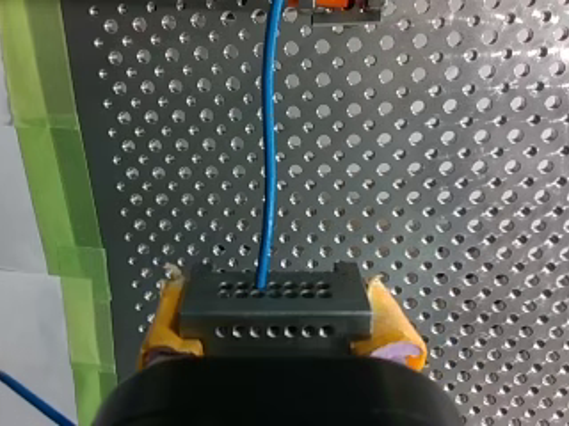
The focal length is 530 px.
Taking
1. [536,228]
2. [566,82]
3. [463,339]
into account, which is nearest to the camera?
[566,82]

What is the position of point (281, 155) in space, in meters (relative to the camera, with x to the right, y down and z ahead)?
(-0.002, -0.040, 0.370)

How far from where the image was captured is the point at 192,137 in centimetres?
37.4

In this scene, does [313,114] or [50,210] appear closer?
[313,114]

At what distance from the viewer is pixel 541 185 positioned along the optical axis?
0.355 metres

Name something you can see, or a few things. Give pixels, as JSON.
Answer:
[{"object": "blue cable", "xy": [269, 160]}, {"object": "dark grey connector block", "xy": [274, 307]}]

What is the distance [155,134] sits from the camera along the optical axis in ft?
1.237

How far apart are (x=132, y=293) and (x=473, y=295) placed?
0.258 meters

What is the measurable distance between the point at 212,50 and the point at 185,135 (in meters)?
0.061

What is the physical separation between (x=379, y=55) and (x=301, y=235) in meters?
0.132

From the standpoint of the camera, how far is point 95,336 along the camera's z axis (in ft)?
1.442

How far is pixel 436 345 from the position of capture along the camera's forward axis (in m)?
0.401

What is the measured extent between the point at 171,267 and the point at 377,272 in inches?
6.09

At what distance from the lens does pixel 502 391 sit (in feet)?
1.334

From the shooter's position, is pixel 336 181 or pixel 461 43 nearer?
pixel 461 43

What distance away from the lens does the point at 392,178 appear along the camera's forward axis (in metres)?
0.366

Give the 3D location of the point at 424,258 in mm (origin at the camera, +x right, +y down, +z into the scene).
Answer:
(98, 32, 381)

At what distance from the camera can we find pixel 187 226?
396mm
